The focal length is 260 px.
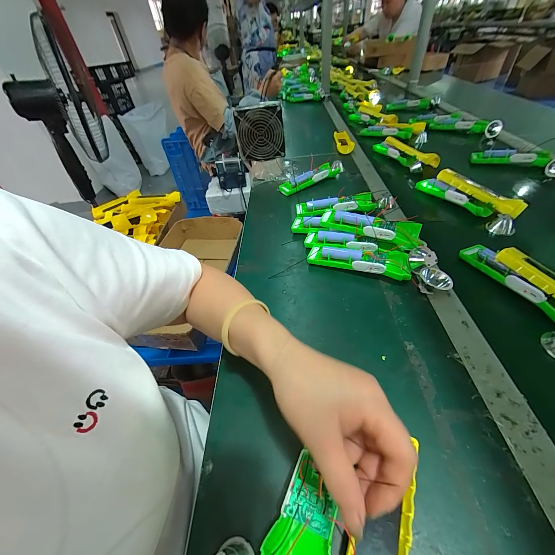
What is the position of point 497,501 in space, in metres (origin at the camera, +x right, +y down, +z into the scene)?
(0.189, 0.192, 0.219)

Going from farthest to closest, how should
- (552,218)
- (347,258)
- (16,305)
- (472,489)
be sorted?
1. (552,218)
2. (347,258)
3. (472,489)
4. (16,305)

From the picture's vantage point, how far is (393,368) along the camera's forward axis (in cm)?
30.9

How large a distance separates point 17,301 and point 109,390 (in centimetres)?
8.0

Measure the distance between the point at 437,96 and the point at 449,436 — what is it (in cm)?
126.5

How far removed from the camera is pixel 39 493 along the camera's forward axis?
141 millimetres

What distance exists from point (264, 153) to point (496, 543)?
0.756 metres

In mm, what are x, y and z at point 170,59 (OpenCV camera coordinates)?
(-447, -913, 1071)

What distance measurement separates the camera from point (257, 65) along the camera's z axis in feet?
7.126

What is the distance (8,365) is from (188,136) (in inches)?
52.19

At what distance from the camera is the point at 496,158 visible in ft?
2.100

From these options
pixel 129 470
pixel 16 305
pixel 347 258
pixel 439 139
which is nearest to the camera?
pixel 16 305

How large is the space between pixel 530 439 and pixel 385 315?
17.9 cm

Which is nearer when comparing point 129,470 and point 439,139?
point 129,470

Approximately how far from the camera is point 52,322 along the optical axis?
0.167 meters

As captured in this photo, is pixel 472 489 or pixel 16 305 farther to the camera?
pixel 472 489

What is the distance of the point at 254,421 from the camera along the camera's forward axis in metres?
0.285

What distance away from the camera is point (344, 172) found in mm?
700

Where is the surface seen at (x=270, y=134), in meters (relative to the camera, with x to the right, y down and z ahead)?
(-0.018, -0.363, 0.649)

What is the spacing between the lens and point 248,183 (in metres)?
1.063

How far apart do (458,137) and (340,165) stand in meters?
0.496

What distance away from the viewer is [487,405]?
27.0 cm

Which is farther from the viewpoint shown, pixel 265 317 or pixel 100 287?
pixel 265 317
